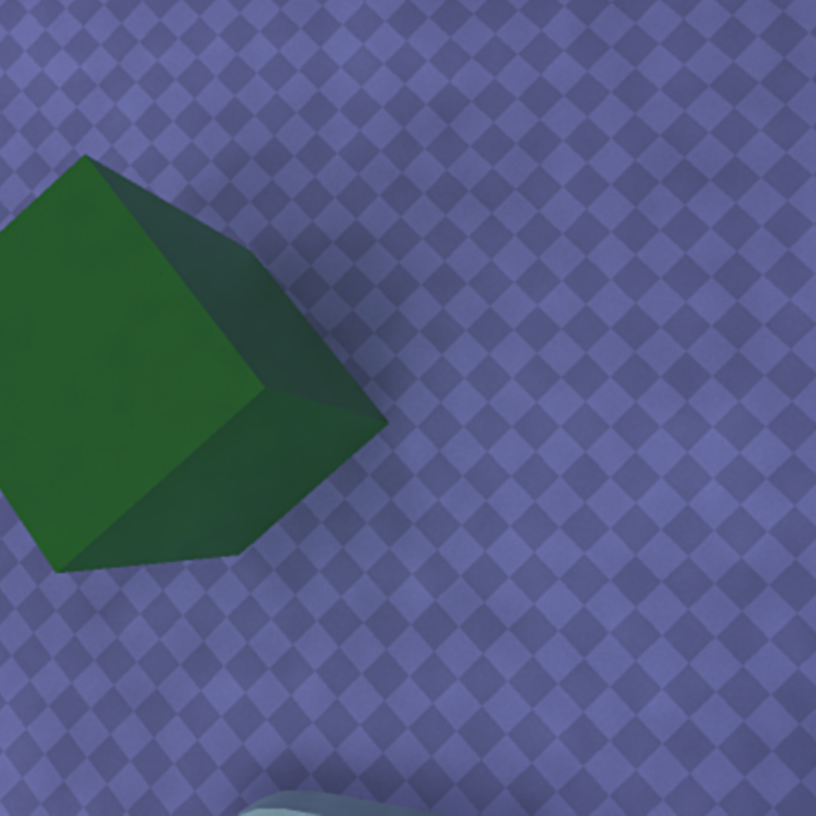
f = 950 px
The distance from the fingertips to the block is 116 mm.
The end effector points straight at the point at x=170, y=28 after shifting 92 mm left and 118 mm up.
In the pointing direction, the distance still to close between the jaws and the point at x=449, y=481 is 150 mm.
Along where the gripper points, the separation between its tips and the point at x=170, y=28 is 211 mm.
